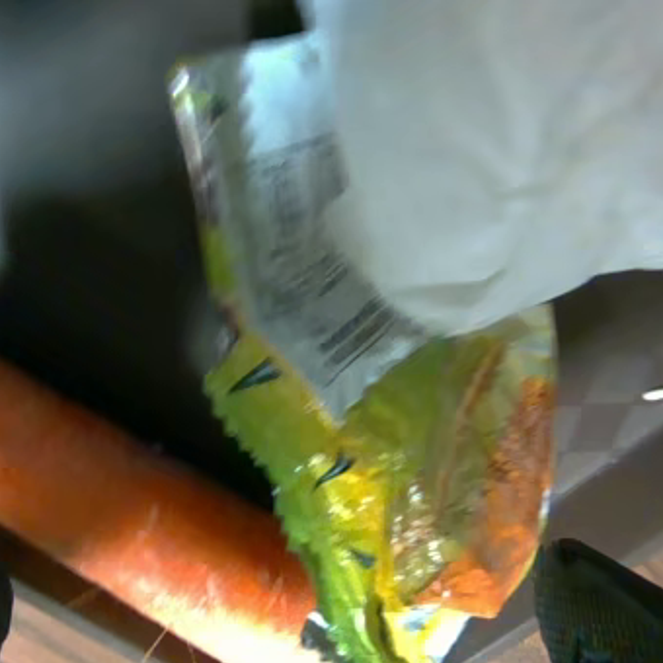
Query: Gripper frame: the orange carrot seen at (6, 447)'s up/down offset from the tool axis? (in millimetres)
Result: 22 up
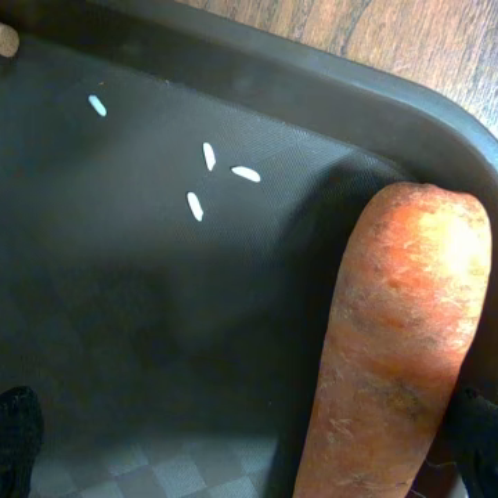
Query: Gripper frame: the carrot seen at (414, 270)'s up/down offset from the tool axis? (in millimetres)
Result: 33 up
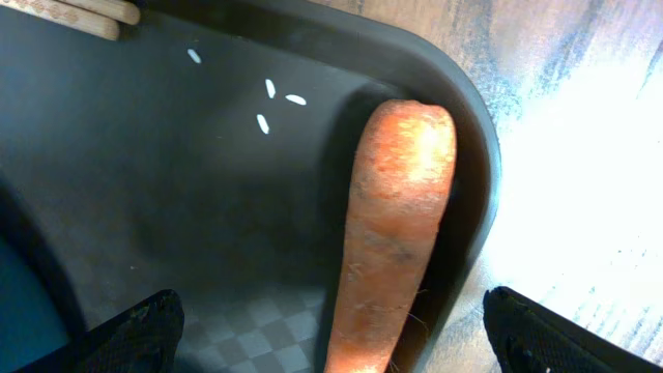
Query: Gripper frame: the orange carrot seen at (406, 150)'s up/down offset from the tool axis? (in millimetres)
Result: 42 up
